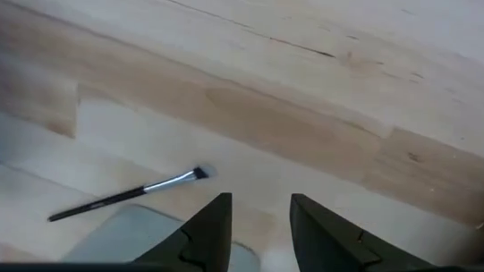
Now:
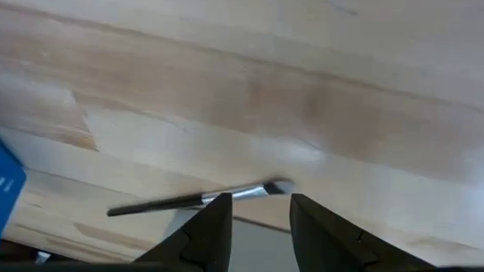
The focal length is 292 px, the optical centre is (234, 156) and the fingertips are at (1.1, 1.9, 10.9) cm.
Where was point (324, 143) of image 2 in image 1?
[244, 136]
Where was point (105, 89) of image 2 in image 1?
[103, 82]
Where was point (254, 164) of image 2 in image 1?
[189, 151]
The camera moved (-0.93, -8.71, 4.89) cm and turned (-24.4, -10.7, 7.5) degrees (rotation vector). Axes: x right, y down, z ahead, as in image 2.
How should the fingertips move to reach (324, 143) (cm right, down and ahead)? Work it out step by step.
In image 1: (244, 136)
Lens distortion: small
With the camera's turn undone = (244, 136) rotated by (24.4, 10.7, -7.5) degrees = (293, -9)
Shift in y = -9 - 143 = -152 px
Pixels from centre = -9 - 156 = -165 px
Depth = (focal length * move down - pixels from centre * move ahead) / shift = (292 * (-8.71) - (-165) * 4.89) / (-152) = (-2543.32 - (-806.85)) / (-152) = -1736.47 / (-152) = 11.4 cm
Right of the camera = (x - centre x) * depth / focal length = (324 - 234) * 11.4 / 292 = 3.5 cm
Down from the camera = (y - centre y) * depth / focal length = (143 - 156) * 11.4 / 292 = -0.5 cm
Offset = (right, down, depth) - fingertips = (3.5, -0.5, 11.4) - (1.1, 1.9, 10.9) = (2.4, -2.4, 0.5) cm
Is that point where the fingertips would close? no
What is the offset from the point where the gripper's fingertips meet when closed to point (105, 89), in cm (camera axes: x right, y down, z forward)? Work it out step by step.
In image 1: (103, 82)
Lens distortion: small
With the camera's turn undone = (103, 82) rotated by (24.4, 10.7, -7.5) degrees = (126, -45)
Shift in y = -45 - 89 = -134 px
Pixels from centre = -45 - 156 = -201 px
Depth = (focal length * move down - pixels from centre * move ahead) / shift = (292 * (-8.71) - (-201) * 4.89) / (-134) = (-2543.32 - (-982.89)) / (-134) = -1560.43 / (-134) = 11.6 cm
Right of the camera = (x - centre x) * depth / focal length = (105 - 234) * 11.6 / 292 = -5.1 cm
Down from the camera = (y - centre y) * depth / focal length = (89 - 156) * 11.6 / 292 = -2.7 cm
Offset = (right, down, depth) - fingertips = (-5.1, -2.7, 11.6) - (1.1, 1.9, 10.9) = (-6.2, -4.6, 0.7) cm
Is that point where the fingertips would close? no
